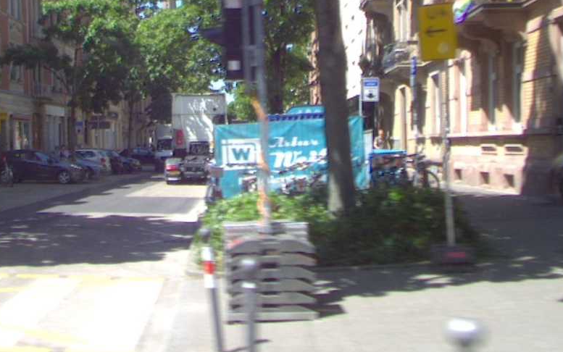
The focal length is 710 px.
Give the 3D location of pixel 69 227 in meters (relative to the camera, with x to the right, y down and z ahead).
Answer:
(-4.29, 1.01, 13.99)

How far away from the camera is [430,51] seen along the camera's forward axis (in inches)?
337

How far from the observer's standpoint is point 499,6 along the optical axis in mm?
17042

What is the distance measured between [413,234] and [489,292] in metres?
2.25

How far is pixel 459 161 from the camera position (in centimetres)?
2185

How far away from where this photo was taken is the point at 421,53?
854 cm

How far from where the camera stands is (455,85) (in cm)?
2300

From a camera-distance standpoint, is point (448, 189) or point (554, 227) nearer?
point (554, 227)

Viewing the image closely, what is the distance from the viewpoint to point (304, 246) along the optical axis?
9.15 meters

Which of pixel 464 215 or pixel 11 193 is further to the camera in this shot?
pixel 11 193

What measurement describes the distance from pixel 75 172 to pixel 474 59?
55.0 ft

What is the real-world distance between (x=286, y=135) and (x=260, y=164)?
3.02ft

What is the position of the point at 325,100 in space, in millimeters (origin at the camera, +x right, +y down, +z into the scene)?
(602, -1048, 10402)

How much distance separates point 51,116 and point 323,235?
41413 millimetres

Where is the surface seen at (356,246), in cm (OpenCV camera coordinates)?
(93, 87, 944)

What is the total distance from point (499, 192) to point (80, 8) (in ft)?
65.0

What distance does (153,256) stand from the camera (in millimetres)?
10646

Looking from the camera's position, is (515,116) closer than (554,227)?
No

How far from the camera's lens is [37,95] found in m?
41.8

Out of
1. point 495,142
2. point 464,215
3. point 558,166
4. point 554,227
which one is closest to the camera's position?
point 554,227

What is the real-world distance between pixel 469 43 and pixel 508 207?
727 cm

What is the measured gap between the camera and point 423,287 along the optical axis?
749cm

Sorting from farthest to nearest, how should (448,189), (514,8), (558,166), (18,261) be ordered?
(448,189) > (514,8) > (558,166) > (18,261)
